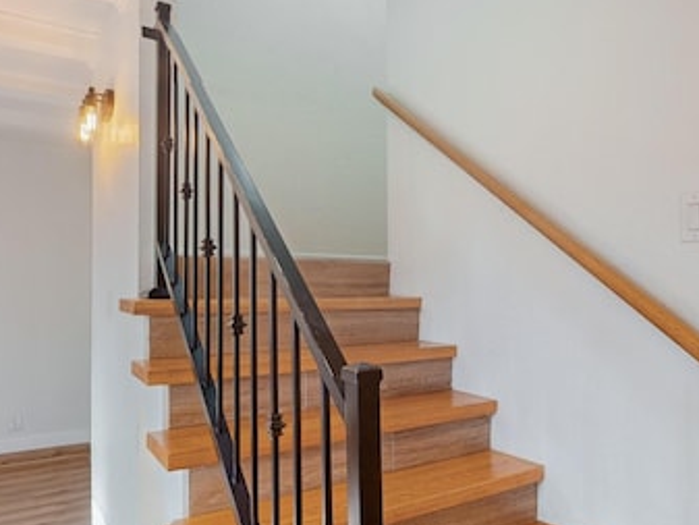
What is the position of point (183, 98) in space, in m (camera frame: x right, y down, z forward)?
(-0.57, -0.57, 2.20)

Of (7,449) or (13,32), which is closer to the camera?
(13,32)

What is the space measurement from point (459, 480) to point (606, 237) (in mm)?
858

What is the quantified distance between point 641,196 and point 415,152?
119 cm

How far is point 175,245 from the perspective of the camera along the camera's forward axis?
87.2 inches

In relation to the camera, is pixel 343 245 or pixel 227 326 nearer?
pixel 227 326

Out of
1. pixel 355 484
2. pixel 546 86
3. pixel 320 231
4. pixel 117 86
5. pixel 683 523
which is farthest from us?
pixel 320 231

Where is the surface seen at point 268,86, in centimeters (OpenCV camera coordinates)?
(-48, -108, 378)

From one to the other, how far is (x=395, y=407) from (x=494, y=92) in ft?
3.92

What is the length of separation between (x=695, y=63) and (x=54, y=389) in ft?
18.3

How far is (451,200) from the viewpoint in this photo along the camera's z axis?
2.36 m

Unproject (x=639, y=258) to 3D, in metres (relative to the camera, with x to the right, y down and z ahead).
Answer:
(0.82, -0.01, 1.58)

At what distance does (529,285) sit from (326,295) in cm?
103

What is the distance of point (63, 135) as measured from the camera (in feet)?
17.0

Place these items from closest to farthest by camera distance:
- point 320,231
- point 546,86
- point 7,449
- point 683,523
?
point 683,523
point 546,86
point 320,231
point 7,449

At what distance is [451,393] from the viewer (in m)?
2.26

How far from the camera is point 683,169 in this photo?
1469 millimetres

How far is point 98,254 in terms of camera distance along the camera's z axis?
10.3 feet

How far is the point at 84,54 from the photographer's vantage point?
3.41m

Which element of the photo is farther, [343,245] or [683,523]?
[343,245]

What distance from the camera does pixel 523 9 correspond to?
6.62ft

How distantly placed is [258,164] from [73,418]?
3.29 meters

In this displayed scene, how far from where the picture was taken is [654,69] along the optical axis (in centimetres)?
155
